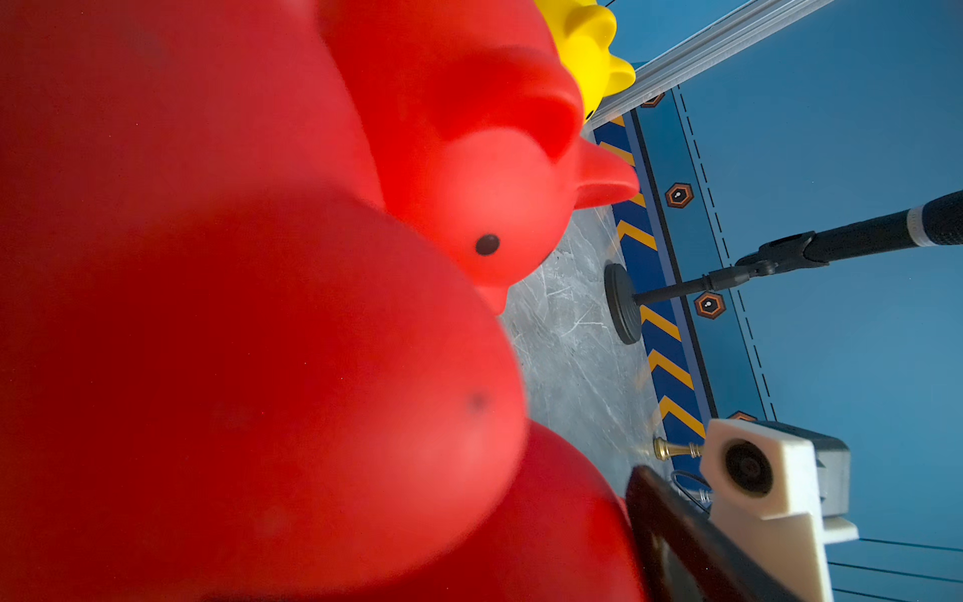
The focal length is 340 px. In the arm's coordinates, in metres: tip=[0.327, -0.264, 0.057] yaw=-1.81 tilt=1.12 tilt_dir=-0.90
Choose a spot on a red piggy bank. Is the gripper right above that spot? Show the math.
Red piggy bank: pixel (466, 95)
Spot straight below the gripper: (471, 486)
Error right in the picture ≈ -0.038 m
Error up in the picture ≈ 0.082 m
Picture right, in the arm's axes = (cos(yaw), sin(yaw)) = (cos(-1.81), sin(-1.81)) = (-0.237, -0.972)
Picture up, in the arm's axes = (-sin(yaw), cos(yaw)) = (0.972, -0.237)
Move = error right × picture right + error up × picture up = -0.038 × (-0.237, -0.972) + 0.082 × (0.972, -0.237) = (0.089, 0.018) m
Target = tip + move = (0.327, -0.264) + (0.089, 0.018) = (0.416, -0.246) m
Distance to move = √(0.089² + 0.018²) = 0.091 m
Lined up (within 0.02 m)? 0.091 ≥ 0.02, so no
